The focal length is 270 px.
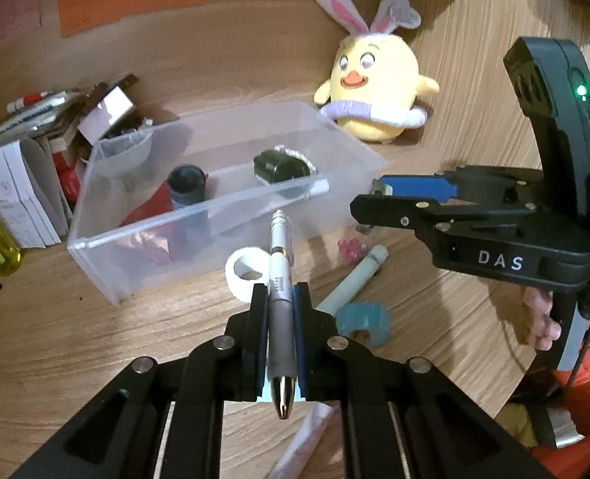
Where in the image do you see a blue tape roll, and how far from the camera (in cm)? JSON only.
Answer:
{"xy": [365, 321], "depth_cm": 15.8}

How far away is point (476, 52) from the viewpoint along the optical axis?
234 millimetres

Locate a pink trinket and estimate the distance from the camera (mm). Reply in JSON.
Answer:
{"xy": [352, 247], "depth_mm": 244}

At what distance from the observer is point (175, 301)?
19.5 cm

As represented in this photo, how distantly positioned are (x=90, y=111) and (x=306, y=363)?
1.080ft

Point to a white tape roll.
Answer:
(245, 273)

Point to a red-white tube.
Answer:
(299, 460)

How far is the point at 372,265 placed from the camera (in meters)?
0.214

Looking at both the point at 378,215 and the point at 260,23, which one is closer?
the point at 378,215

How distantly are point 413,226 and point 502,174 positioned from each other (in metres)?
0.100

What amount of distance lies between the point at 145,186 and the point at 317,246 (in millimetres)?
217

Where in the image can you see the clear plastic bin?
(213, 208)

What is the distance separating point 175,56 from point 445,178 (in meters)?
0.359

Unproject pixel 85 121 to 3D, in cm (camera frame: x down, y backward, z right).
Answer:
(-13.5, -21.5, -24.4)

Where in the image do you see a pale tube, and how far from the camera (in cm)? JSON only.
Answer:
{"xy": [354, 280], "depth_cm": 20.4}

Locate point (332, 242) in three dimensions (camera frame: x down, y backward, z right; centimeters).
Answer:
(0.3, -25.0, 3.5)

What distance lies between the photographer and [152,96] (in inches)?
11.75

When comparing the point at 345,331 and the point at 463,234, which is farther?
the point at 345,331

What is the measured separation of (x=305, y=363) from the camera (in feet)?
0.242

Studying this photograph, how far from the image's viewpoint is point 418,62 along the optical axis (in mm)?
334

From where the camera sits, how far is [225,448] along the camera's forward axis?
4.92 inches

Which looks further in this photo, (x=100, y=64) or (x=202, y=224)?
(x=100, y=64)

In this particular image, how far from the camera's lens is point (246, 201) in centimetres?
17.5
